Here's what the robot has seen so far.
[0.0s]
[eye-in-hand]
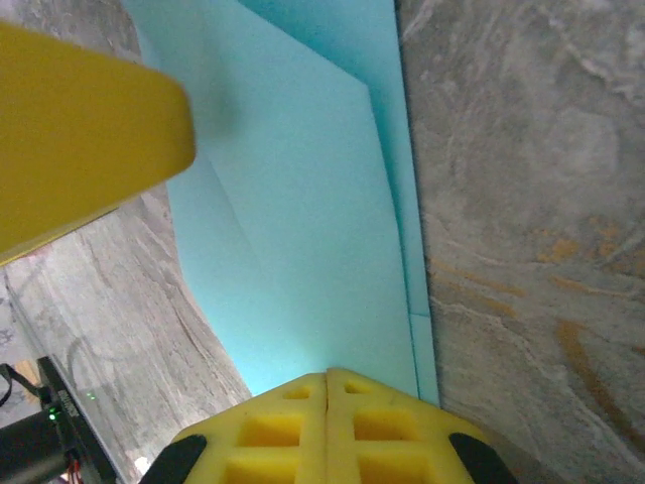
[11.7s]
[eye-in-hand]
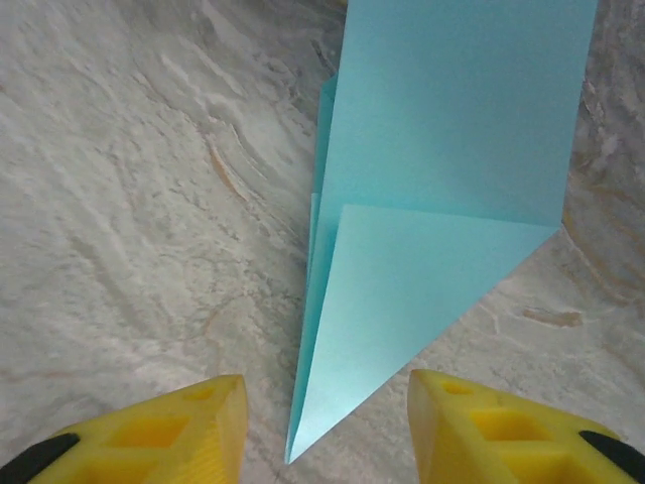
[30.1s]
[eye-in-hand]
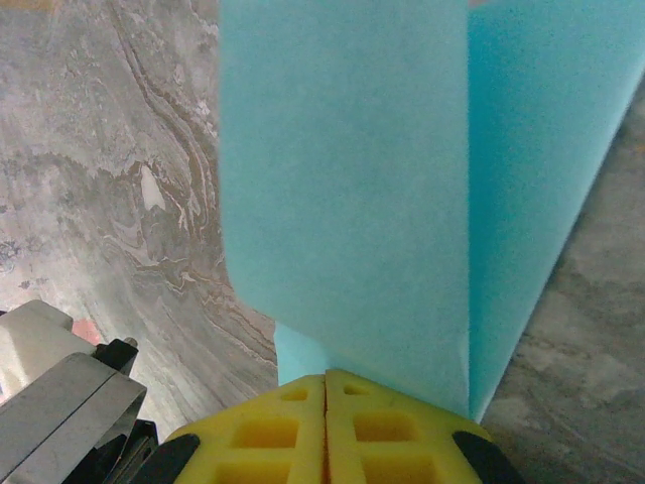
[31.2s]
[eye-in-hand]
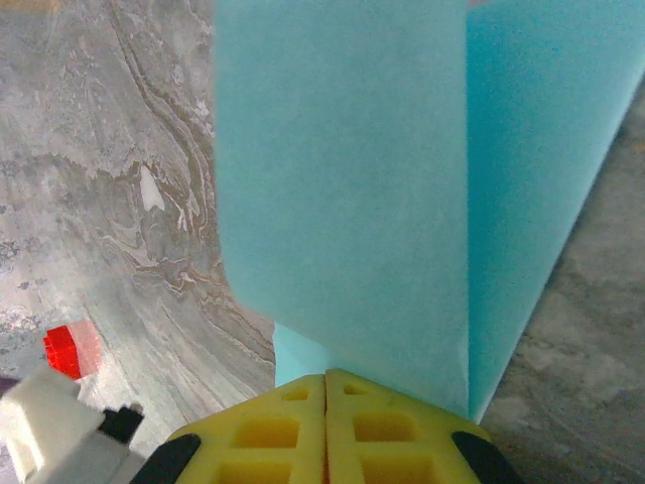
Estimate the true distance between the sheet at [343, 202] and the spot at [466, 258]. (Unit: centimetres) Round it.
3cm
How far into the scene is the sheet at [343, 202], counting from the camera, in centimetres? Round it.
8cm
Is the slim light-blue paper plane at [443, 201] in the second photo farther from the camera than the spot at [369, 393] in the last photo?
yes
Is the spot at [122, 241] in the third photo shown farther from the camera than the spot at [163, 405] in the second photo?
yes
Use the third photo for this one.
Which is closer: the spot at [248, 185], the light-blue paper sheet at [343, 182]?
the light-blue paper sheet at [343, 182]
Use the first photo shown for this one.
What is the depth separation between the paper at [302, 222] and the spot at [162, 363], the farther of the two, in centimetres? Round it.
9cm
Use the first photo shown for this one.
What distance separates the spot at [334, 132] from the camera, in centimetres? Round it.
7cm
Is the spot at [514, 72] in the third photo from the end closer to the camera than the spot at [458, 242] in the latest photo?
no
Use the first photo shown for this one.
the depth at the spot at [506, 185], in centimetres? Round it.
6cm
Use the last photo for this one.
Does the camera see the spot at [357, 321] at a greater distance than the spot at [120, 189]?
no
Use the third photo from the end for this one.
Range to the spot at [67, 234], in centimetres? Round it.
14cm
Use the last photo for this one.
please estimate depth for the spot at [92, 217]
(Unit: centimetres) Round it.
23cm
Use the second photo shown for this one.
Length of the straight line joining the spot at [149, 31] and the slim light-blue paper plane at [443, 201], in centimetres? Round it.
12cm
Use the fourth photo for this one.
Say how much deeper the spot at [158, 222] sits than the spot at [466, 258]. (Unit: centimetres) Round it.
9cm
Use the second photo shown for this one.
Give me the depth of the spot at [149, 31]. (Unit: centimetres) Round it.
14cm
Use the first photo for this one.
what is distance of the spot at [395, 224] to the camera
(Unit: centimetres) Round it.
7cm
